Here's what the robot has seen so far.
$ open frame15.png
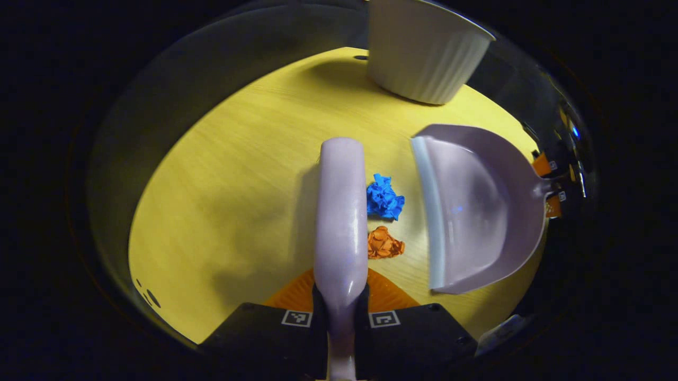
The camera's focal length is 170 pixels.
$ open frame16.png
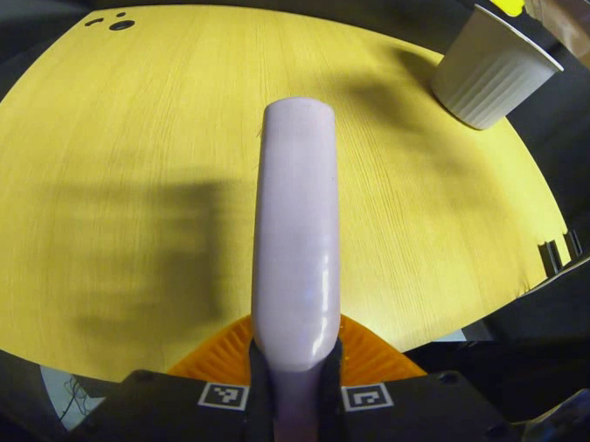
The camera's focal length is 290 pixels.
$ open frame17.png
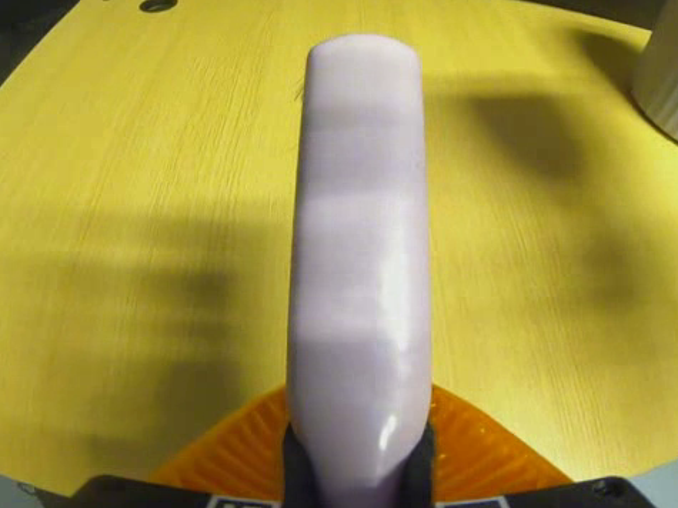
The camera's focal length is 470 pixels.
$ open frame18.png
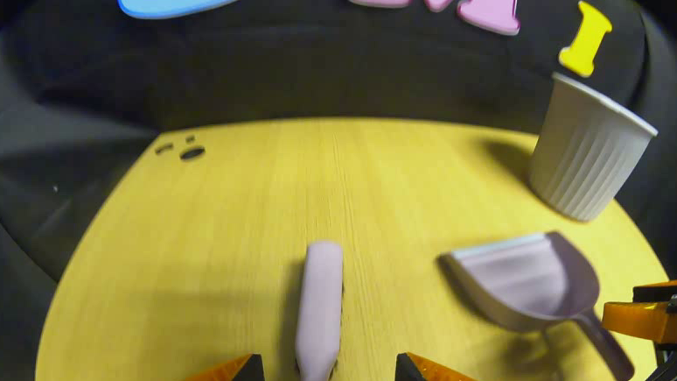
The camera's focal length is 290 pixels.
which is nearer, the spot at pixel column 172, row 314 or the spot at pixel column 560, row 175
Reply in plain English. The spot at pixel column 172, row 314 is closer to the camera.
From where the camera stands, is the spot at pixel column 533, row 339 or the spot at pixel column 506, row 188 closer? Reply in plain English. The spot at pixel column 533, row 339 is nearer the lens.
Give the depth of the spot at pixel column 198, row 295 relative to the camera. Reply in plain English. Around 25.4 centimeters.
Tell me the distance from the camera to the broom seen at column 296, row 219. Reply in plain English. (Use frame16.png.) Looks like 10.7 centimeters.
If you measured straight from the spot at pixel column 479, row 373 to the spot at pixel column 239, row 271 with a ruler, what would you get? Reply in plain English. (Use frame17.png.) I'd say 17.8 centimeters.
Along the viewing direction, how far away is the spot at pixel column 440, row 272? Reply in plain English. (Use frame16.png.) Close to 29.5 centimeters.
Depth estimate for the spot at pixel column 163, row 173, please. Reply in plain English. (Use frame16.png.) Close to 25.4 centimeters.
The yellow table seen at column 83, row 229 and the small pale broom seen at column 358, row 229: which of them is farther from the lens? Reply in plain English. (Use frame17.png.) My answer is the yellow table.
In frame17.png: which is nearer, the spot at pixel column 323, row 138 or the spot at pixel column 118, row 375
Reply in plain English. Should be the spot at pixel column 323, row 138.
